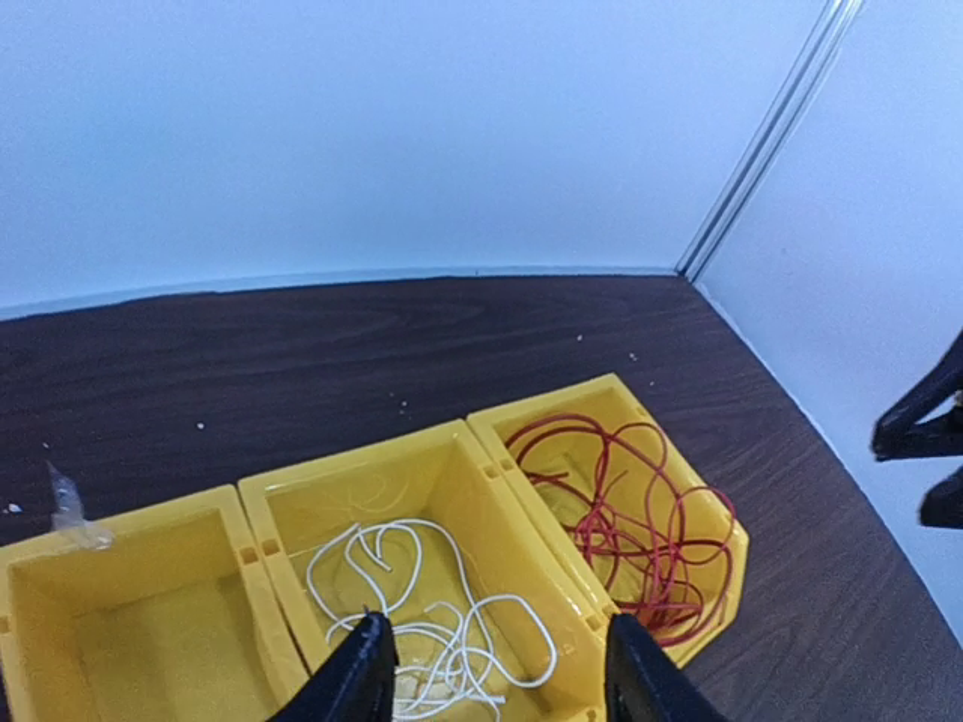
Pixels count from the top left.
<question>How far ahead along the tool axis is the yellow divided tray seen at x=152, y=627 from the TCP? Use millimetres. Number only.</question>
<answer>61</answer>
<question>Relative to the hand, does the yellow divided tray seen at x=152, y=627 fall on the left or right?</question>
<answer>left</answer>
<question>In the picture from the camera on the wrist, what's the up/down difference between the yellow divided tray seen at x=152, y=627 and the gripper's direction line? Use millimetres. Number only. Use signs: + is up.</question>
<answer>-111</answer>
